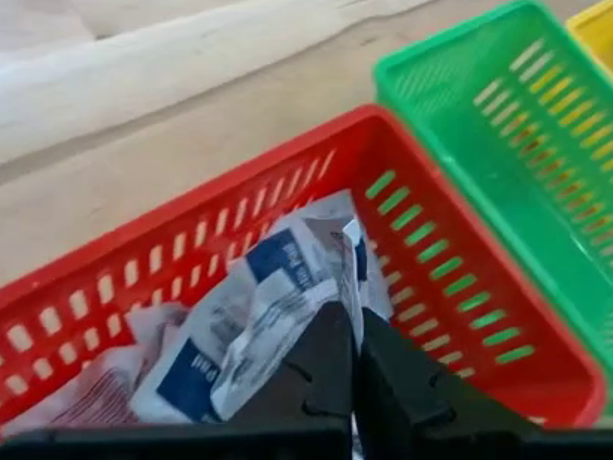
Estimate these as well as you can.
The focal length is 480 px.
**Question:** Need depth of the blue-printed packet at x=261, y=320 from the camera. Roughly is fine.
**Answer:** Roughly 14 centimetres.

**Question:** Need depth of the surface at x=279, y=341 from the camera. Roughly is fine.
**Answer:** Roughly 13 centimetres.

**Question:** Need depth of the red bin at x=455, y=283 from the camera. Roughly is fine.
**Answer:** Roughly 16 centimetres.

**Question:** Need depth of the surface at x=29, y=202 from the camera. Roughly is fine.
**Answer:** Roughly 16 centimetres.

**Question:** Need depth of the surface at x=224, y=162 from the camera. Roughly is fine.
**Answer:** Roughly 19 centimetres.

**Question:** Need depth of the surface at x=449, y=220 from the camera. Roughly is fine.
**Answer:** Roughly 15 centimetres.

